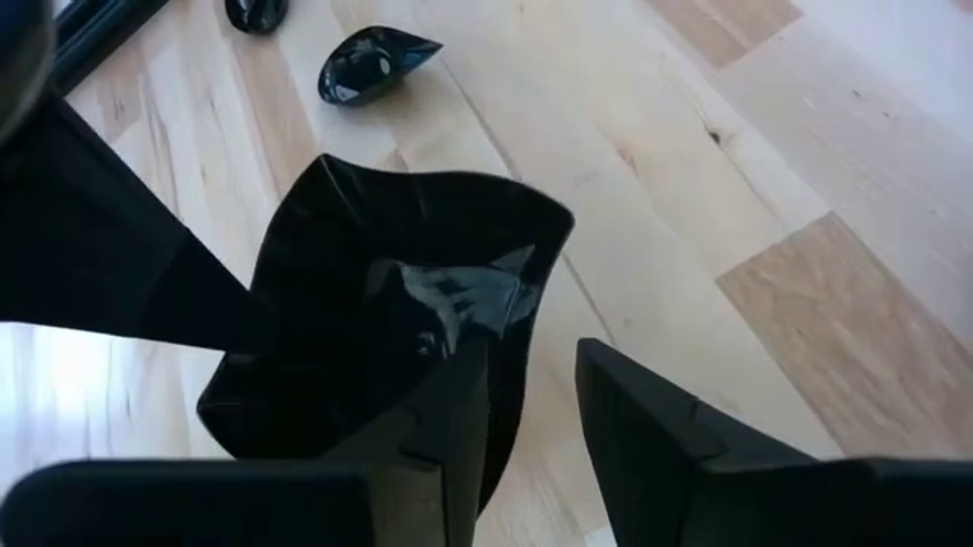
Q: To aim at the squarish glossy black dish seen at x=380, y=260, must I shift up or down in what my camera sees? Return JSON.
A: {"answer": "up"}
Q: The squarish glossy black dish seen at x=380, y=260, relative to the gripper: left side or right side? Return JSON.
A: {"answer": "left"}
